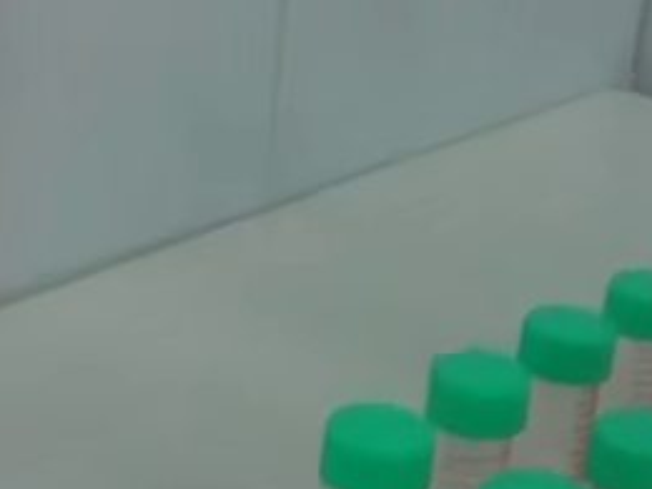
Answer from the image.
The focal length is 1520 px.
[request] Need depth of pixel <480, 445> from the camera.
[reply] 0.305 m.
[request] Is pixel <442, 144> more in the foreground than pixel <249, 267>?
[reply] No.
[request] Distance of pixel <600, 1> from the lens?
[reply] 0.958 m.
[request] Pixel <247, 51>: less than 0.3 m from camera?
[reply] No.
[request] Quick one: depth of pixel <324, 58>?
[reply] 0.738 m.
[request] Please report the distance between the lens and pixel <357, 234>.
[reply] 0.721 m.
